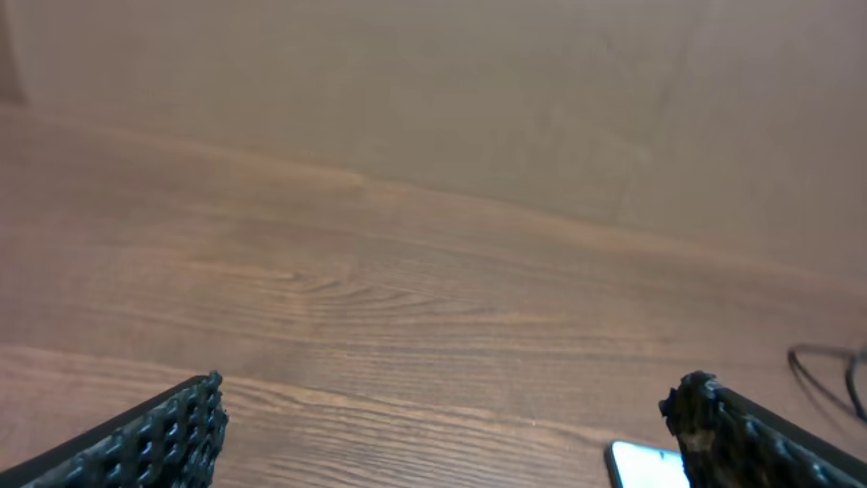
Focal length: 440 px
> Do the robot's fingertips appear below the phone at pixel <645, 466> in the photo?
no
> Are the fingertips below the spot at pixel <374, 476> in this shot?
no
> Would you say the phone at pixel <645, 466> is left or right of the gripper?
right
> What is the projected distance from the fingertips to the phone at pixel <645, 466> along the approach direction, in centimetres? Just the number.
13
